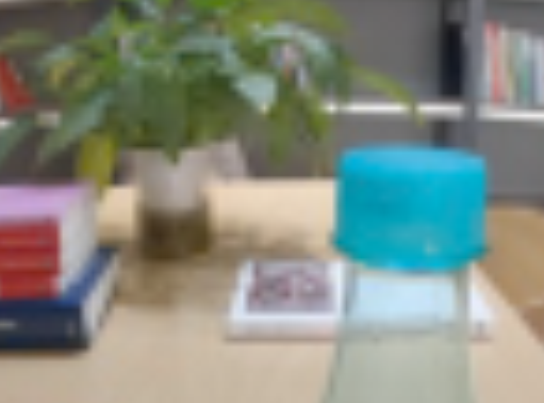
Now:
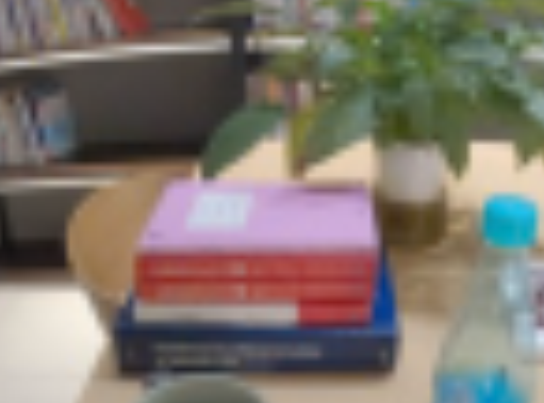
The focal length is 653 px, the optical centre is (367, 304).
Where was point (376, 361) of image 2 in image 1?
[66, 334]
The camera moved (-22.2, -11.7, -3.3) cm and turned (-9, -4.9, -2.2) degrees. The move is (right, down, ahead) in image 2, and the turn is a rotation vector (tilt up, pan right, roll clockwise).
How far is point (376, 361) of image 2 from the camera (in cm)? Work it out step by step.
Same point in image 1: (66, 334)
Lens distortion: too large to triangulate
Depth ~ 57.8 cm
